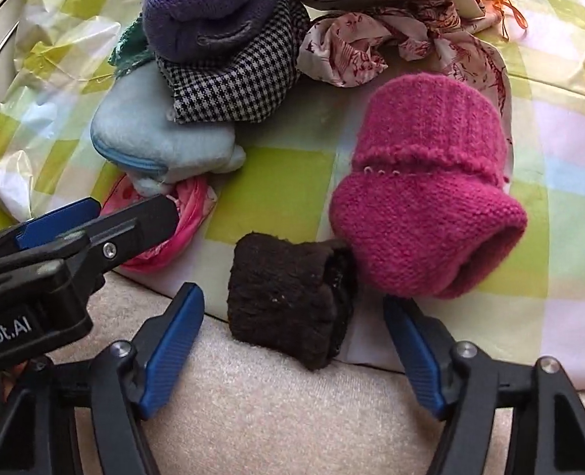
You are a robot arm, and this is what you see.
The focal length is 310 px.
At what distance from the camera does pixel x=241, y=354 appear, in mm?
The depth is 129 millimeters.
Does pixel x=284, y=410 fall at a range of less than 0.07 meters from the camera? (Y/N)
N
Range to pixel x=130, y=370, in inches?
Roughly 2.8 inches.
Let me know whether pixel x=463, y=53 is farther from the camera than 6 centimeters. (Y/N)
Y
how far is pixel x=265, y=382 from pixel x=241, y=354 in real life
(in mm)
approx 17 millimeters
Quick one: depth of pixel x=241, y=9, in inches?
Estimated at 4.5 inches.
